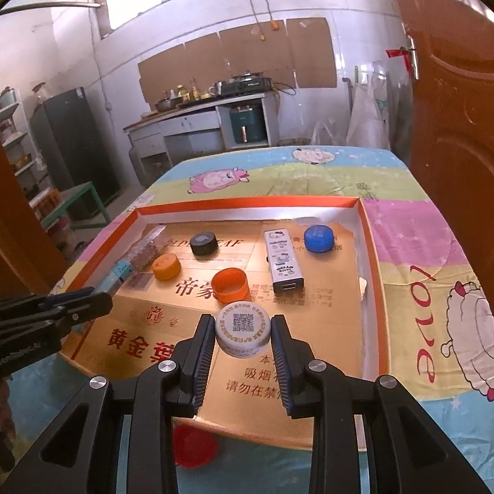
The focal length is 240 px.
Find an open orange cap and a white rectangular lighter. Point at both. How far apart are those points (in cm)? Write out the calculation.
Open orange cap: pixel (230, 285), depth ≈ 19.3 cm
White rectangular lighter: pixel (283, 262), depth ≈ 19.4 cm
Offset in the image plane ≈ 4.8 cm
Depth offset = 19.4 − 19.3 = 0.1 cm
Total distance = √(offset in the image plane² + depth offset²) = √(4.8² + 0.1²) = 4.8 cm
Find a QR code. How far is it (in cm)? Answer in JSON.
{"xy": [242, 326], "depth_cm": 11.6}
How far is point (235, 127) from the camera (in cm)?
150.5
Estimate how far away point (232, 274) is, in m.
0.20
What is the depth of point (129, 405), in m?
0.06
